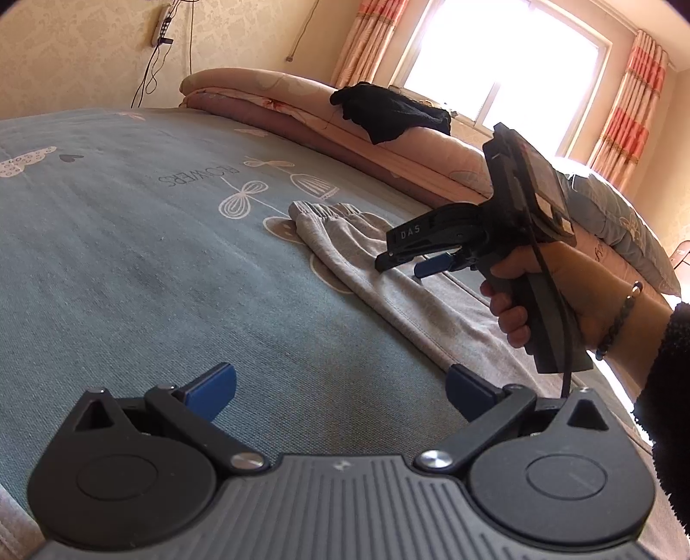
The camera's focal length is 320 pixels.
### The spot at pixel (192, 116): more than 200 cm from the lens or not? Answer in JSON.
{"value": false}

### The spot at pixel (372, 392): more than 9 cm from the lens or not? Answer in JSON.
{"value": true}

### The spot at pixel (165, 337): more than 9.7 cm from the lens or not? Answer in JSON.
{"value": true}

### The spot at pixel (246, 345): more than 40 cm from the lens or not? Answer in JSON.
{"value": false}

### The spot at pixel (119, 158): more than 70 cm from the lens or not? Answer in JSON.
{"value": false}

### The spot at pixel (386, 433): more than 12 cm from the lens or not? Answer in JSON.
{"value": true}

